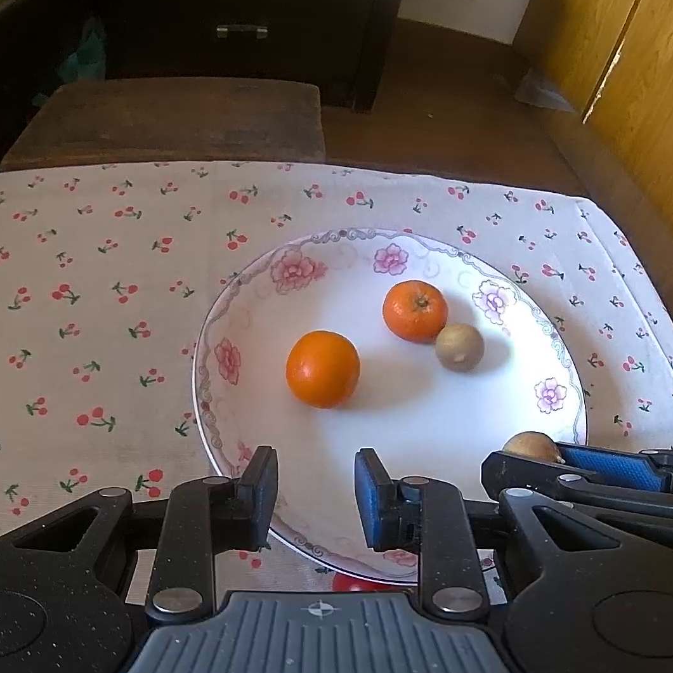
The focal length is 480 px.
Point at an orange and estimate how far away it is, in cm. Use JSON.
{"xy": [323, 363], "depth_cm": 20.8}
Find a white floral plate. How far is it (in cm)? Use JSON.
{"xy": [432, 420], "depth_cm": 22.9}
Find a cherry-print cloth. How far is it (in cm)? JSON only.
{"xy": [13, 372], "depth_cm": 21.4}
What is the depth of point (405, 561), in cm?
16.9
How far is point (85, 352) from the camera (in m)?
0.23
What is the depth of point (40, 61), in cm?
50.0
